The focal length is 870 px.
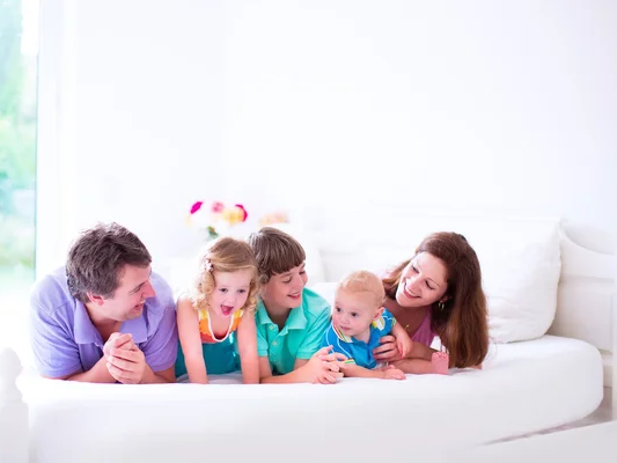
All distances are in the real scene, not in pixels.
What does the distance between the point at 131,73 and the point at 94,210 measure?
65 centimetres

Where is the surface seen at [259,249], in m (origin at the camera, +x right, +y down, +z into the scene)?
(-0.12, 0.05, 2.20)

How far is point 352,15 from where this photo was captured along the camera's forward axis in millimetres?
3505

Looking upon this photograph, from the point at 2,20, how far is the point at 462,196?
213cm

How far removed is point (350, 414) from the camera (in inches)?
74.7

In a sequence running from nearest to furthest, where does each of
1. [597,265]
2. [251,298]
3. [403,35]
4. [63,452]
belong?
1. [63,452]
2. [251,298]
3. [597,265]
4. [403,35]

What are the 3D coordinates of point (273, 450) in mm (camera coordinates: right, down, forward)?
(-72, 454, 1789)

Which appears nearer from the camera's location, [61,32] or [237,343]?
[237,343]

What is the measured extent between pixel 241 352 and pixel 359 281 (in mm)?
336

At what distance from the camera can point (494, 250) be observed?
282 cm

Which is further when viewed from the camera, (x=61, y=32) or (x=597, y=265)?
(x=61, y=32)

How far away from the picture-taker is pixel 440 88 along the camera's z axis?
311 centimetres

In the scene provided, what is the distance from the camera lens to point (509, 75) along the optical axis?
289 centimetres

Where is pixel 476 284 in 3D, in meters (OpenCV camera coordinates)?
(0.44, 0.14, 2.29)

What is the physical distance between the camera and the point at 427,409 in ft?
6.62

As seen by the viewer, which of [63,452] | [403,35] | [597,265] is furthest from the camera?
[403,35]

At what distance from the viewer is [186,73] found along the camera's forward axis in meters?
4.11

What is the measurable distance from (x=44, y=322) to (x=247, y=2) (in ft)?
8.11

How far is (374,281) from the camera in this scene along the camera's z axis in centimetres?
215

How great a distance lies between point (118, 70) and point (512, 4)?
5.98ft

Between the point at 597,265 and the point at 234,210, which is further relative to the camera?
the point at 234,210

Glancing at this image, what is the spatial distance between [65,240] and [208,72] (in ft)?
3.51

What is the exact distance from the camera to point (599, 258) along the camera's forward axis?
2673 mm
